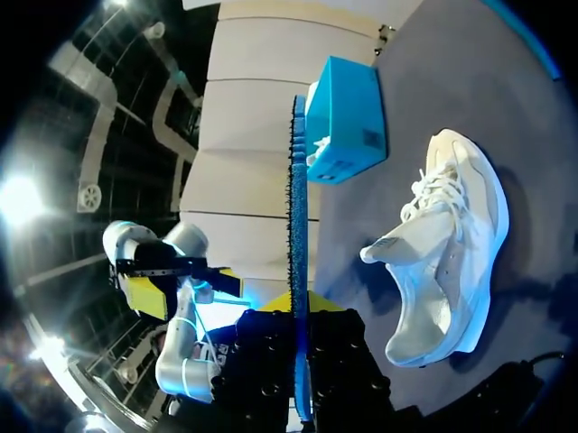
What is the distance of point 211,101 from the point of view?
1.569 meters

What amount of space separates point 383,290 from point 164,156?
17.586 feet

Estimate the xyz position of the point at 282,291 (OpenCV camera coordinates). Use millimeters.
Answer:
(-214, 775, 2006)

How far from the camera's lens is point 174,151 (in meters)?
4.064

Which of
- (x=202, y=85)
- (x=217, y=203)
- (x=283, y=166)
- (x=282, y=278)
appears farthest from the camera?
(x=202, y=85)

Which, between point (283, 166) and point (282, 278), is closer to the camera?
point (283, 166)

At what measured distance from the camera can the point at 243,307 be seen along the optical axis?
1.871 metres

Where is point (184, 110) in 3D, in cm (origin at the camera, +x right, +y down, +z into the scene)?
(-319.9, -306.0, 381.6)

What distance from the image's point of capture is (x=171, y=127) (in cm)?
361.3

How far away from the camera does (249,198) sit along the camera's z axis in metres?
1.672

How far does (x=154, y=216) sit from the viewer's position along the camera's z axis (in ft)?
12.983

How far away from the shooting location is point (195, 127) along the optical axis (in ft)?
13.966

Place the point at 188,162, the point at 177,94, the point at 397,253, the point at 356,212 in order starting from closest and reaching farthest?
the point at 397,253 < the point at 356,212 < the point at 177,94 < the point at 188,162

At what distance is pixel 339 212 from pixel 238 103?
1.715m

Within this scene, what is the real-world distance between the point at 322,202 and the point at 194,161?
1.557 metres

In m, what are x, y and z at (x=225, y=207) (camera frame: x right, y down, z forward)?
(-0.686, -0.136, 1.615)

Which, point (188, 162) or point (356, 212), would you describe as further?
point (188, 162)

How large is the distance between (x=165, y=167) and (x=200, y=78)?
259.3 centimetres

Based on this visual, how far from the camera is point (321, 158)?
44.6 cm

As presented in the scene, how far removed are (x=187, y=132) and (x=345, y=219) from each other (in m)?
5.552

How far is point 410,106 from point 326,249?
64.4cm

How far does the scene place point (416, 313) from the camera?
180 millimetres

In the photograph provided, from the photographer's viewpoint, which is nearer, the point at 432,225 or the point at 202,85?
the point at 432,225
